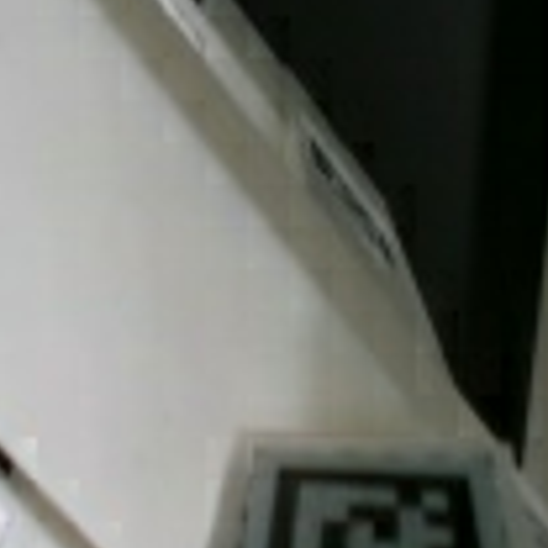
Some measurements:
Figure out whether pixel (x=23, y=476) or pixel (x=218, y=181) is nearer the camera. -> Pixel (x=218, y=181).
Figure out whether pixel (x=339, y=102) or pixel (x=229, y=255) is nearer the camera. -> Pixel (x=229, y=255).
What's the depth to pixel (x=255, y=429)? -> Around 3.8 inches.
